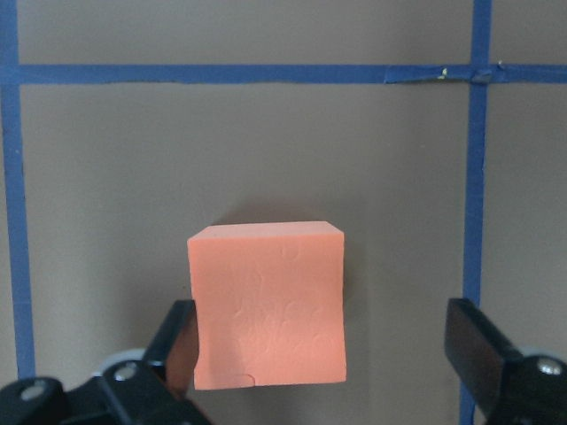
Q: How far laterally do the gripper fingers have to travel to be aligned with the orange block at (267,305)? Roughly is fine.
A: Left by 0.02 m
